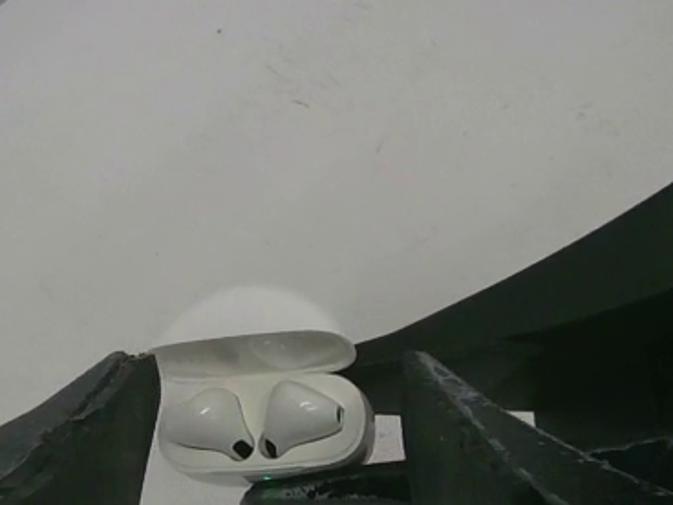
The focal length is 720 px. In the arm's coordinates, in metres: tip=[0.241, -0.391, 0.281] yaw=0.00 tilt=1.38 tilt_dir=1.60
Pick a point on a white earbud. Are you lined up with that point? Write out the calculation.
White earbud: pixel (302, 416)
Spot straight below the gripper: (278, 382)
Error right in the image ≈ 0.005 m
Error up in the image ≈ -0.007 m
Image right, in the arm's axes = (cos(yaw), sin(yaw)) = (cos(0.00), sin(0.00)) = (1.000, 0.000)
Image up, in the arm's axes = (-sin(yaw), cos(yaw)) = (0.000, 1.000)
Move = error right × image right + error up × image up = 0.005 × (1.000, 0.000) + (-0.007) × (0.000, 1.000) = (0.005, -0.007) m
Goal = tip + move = (0.241, -0.391) + (0.005, -0.007) = (0.246, -0.398) m
Distance to move = √(0.005² + (-0.007)²) = 0.009 m
Lined up (within 0.02 m)? 0.009 < 0.02, so yes
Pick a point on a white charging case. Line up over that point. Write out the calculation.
White charging case: pixel (242, 365)
Spot straight below the gripper: (278, 382)
Error right in the image ≈ -0.008 m
Error up in the image ≈ 0.004 m
Image right, in the arm's axes = (cos(yaw), sin(yaw)) = (cos(0.00), sin(0.00)) = (1.000, 0.000)
Image up, in the arm's axes = (-sin(yaw), cos(yaw)) = (0.000, 1.000)
Move = error right × image right + error up × image up = -0.008 × (1.000, 0.000) + 0.004 × (0.000, 1.000) = (-0.008, 0.004) m
Goal = tip + move = (0.241, -0.391) + (-0.008, 0.004) = (0.233, -0.387) m
Distance to move = √((-0.008)² + 0.004²) = 0.009 m
Lined up before moving (within 0.02 m)? 0.009 < 0.02, so yes
